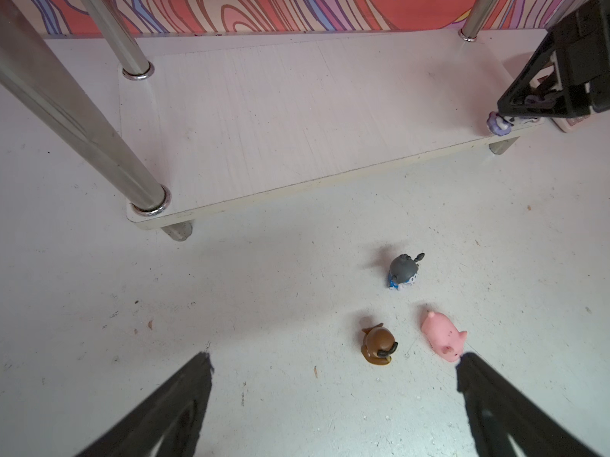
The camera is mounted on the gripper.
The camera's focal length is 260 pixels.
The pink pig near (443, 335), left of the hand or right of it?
right
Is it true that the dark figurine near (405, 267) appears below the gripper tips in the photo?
no
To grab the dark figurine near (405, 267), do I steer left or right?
right
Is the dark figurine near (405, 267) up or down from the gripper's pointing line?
down
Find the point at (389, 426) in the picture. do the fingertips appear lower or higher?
higher
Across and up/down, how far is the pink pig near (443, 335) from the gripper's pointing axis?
4.3 inches right; 4.7 inches down
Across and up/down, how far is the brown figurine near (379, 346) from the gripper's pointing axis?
1.6 inches right; 4.2 inches down
